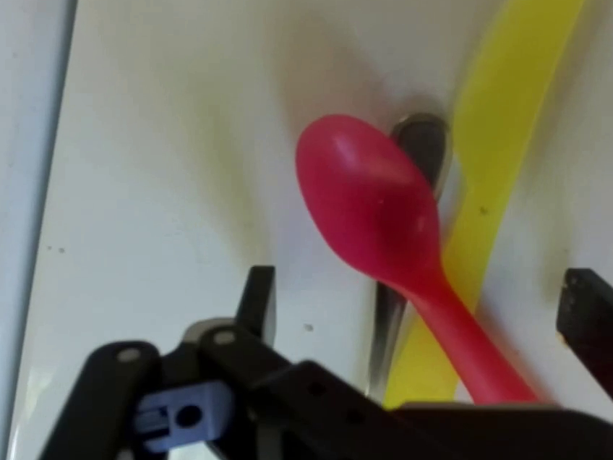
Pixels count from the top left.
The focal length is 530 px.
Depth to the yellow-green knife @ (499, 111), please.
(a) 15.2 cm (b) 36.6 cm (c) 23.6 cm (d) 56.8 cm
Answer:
(a)
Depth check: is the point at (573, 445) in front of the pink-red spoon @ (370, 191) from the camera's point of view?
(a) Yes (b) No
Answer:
(a)
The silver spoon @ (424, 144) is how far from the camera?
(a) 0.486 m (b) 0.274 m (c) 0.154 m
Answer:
(c)
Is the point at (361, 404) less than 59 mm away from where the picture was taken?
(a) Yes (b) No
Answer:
(b)
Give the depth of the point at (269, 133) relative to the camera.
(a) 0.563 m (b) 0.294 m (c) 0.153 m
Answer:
(c)
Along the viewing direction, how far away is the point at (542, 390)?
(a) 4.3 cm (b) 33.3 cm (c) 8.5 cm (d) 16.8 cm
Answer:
(d)
